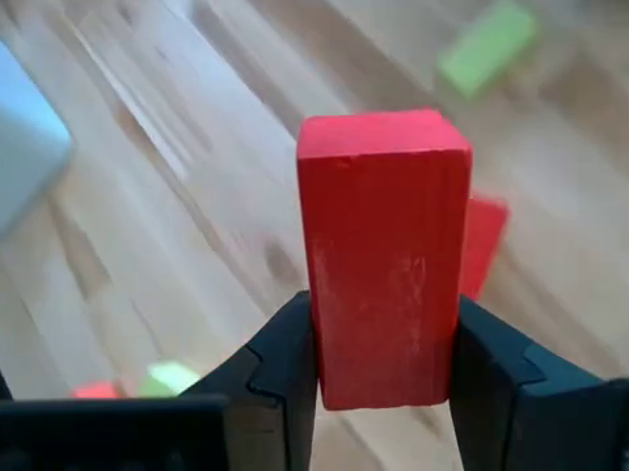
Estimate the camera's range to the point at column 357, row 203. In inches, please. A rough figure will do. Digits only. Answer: 3
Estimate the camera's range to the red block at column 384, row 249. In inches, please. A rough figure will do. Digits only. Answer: 3
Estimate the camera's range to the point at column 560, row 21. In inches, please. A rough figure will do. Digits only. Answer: 10
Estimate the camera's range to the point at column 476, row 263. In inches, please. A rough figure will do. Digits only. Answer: 10
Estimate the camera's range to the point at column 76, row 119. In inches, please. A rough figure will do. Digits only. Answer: 15
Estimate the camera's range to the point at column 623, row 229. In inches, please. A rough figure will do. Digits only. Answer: 9
